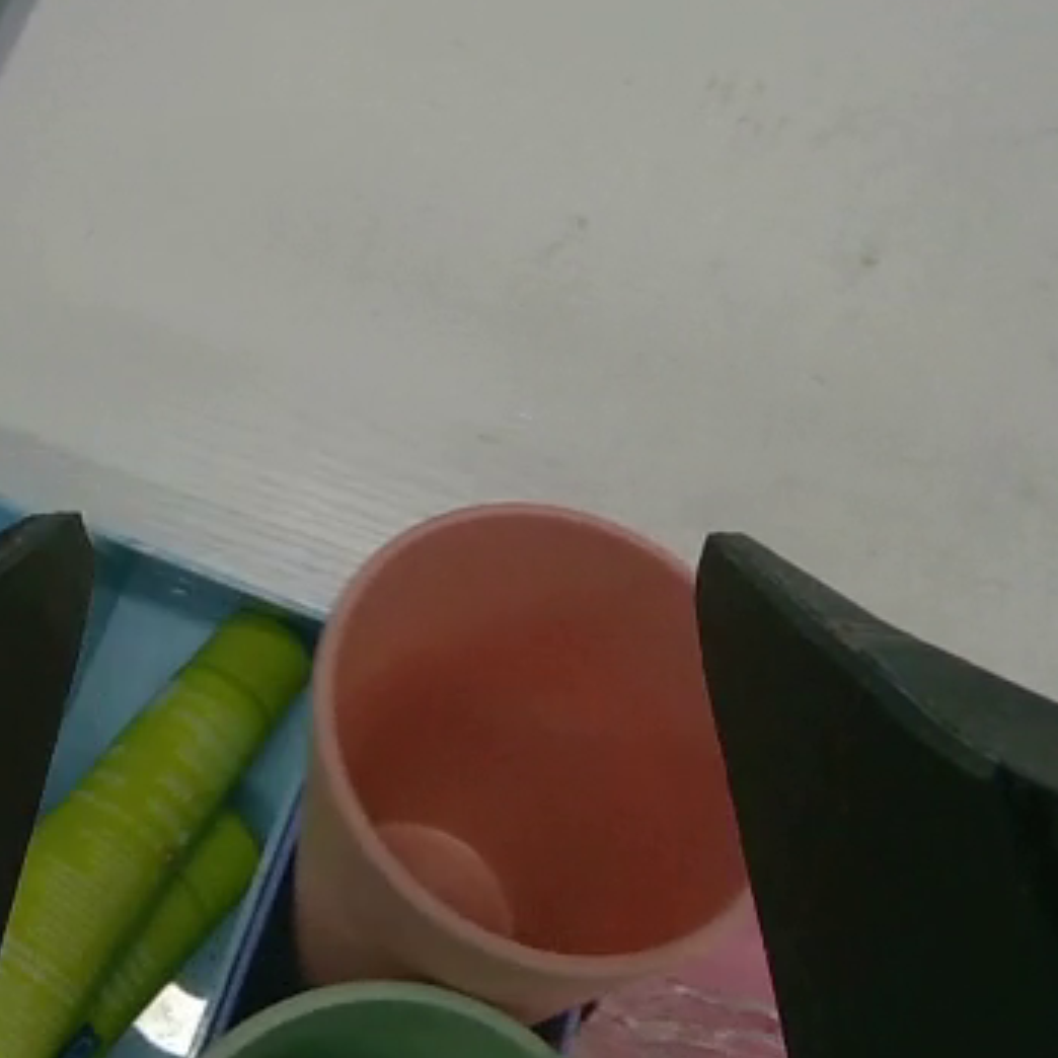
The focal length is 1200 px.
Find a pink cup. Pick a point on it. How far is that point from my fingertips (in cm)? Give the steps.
Where the fingertips would meet: pixel (387, 552), depth ≈ 14.9 cm
Pink cup: pixel (518, 834), depth ≈ 30.2 cm
Forward = object depth - fingertip depth = 30.2 - 14.9 = 15.3 cm
Right of the fingertips ≈ 2.8 cm
Down from the fingertips ≈ 8.9 cm
Straight-line distance = √(forward² + right² + down²) = √(15.3² + 2.8² + 8.9²) = 17.9 cm
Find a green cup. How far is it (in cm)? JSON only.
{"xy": [351, 1056], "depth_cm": 23.3}
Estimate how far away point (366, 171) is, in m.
0.387
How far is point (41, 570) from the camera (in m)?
0.131
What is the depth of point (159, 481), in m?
0.358
